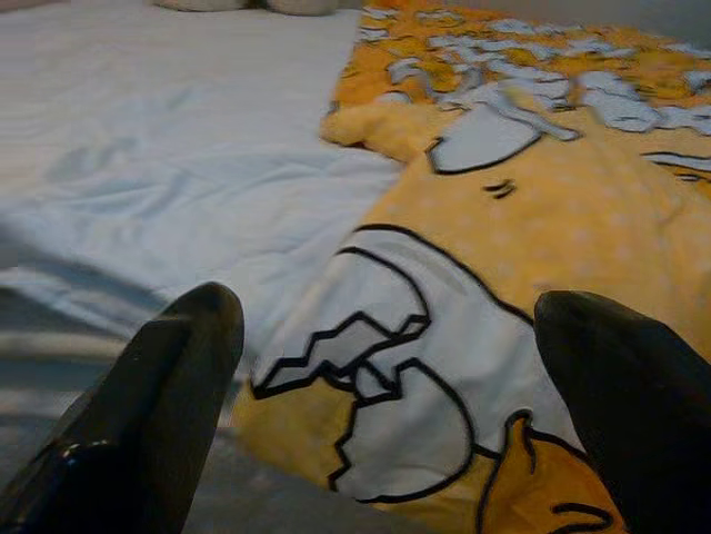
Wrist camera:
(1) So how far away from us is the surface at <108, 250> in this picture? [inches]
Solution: Looks like 13.3 in.
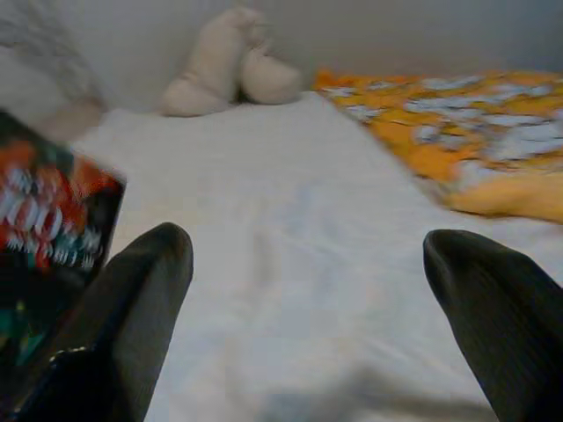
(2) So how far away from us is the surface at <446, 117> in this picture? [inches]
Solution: Looks like 34.1 in.
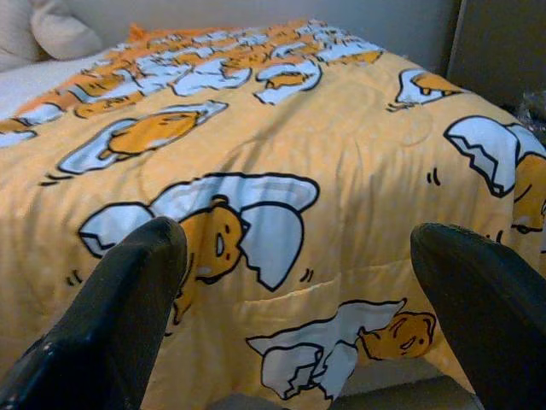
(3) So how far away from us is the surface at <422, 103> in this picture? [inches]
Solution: Looks like 20.9 in.
